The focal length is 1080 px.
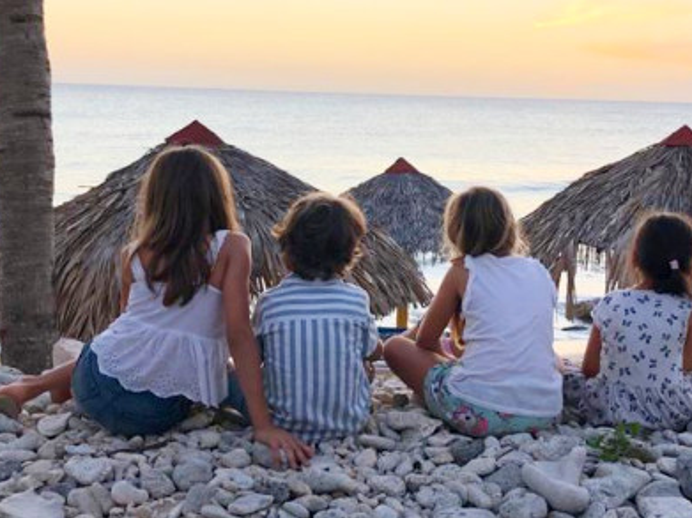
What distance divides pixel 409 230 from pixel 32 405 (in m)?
9.59

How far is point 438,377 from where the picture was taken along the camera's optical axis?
15.0 feet

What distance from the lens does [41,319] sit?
226 inches

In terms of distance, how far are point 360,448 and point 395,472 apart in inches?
9.6

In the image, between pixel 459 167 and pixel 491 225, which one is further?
pixel 459 167

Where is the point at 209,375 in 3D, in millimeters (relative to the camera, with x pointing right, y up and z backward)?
(-542, -463, -4345)

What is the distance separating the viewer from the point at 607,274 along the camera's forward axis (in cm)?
872

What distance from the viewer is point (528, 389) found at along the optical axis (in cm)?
444

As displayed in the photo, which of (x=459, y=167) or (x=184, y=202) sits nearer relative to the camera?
(x=184, y=202)

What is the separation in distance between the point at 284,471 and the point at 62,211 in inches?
175

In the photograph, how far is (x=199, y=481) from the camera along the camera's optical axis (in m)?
3.90

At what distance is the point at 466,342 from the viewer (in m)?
4.57

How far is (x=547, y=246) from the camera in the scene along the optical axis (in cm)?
887

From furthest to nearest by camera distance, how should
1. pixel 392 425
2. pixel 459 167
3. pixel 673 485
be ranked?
1. pixel 459 167
2. pixel 392 425
3. pixel 673 485

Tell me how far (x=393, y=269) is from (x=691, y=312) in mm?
4139

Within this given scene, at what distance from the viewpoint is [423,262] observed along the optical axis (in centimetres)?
1514

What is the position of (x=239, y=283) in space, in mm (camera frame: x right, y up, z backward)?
(-411, -94, -4204)

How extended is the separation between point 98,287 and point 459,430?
11.5ft

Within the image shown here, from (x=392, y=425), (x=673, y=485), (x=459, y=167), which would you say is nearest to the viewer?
(x=673, y=485)

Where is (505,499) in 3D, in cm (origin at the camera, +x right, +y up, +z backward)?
(55, -83, -374)

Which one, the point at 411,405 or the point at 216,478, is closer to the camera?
the point at 216,478

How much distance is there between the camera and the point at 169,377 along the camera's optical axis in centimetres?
427

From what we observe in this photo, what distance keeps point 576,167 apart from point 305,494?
5926 cm
